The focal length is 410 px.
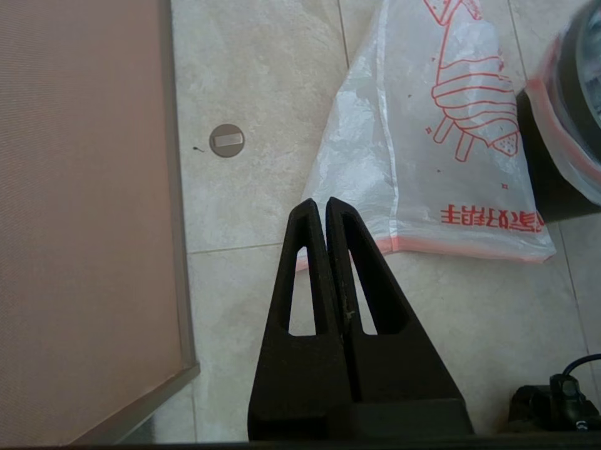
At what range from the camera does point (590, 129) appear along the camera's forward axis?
15.86 inches

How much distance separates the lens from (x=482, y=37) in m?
0.513

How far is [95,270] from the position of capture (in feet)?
1.220

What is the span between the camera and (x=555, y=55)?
43.2 cm

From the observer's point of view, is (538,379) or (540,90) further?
(538,379)

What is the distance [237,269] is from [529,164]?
1.416ft

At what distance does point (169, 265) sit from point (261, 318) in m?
0.166

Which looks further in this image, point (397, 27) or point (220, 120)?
point (220, 120)

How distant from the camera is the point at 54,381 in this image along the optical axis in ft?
0.999

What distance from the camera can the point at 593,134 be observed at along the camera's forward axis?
0.402 meters

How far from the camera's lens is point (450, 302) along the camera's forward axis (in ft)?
2.122

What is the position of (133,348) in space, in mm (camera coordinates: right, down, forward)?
(-181, 133, 431)

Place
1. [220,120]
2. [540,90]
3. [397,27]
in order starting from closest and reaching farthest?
1. [540,90]
2. [397,27]
3. [220,120]

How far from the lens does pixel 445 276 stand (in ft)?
2.145

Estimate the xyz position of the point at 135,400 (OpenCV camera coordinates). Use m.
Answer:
(-0.179, 0.190, 0.430)

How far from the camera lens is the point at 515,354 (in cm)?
63.6

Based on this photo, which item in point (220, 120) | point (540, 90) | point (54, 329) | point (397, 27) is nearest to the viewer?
point (54, 329)

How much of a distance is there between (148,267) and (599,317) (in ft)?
2.224

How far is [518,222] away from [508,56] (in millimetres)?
392

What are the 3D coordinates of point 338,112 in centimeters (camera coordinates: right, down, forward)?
(5.3, -16.5, 60.4)

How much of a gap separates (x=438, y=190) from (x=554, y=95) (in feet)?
0.635

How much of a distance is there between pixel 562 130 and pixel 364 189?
0.264m

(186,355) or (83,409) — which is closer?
(83,409)
